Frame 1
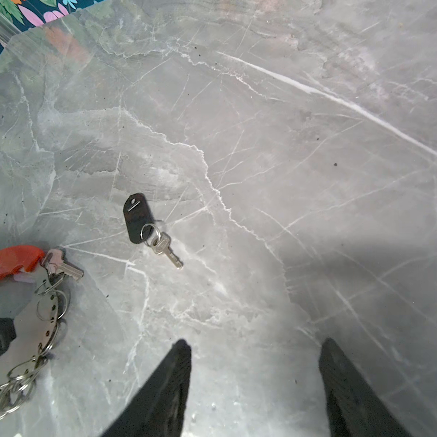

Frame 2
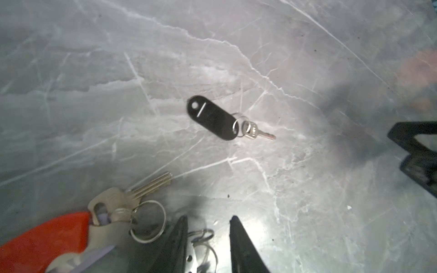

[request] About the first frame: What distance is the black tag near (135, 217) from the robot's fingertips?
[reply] 15.6 centimetres
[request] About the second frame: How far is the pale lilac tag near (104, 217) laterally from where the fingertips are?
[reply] 6.7 centimetres to the left
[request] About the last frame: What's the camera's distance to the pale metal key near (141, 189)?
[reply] 10.7 centimetres
